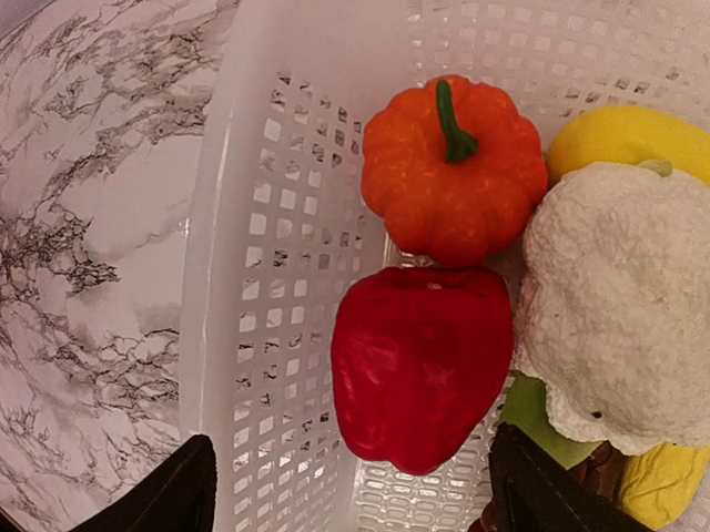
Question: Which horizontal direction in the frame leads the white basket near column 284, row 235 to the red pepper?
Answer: right

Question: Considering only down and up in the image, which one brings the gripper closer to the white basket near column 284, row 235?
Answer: up

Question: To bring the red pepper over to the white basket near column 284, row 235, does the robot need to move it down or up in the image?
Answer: up

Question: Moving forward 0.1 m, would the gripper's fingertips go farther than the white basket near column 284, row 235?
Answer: Yes.

